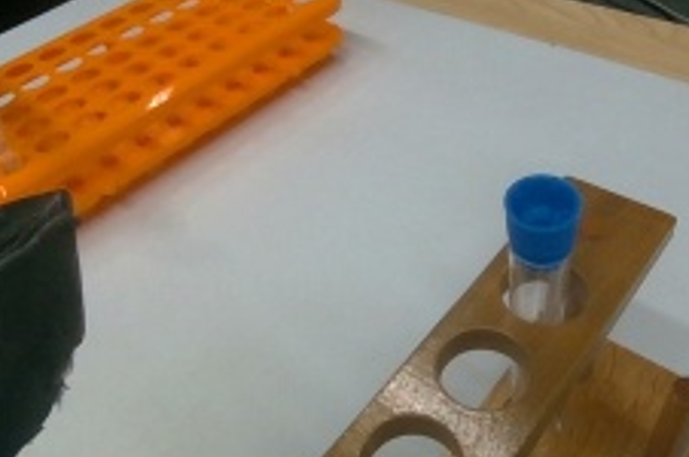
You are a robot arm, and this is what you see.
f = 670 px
Q1. Which side of the image, right or left, is nearer to the orange rack at column 126, row 89?
A1. Left.

Q2. Suppose the orange rack at column 126, row 89 gets nudged to the right in the picture; would it end up more centred?
A2. Yes.

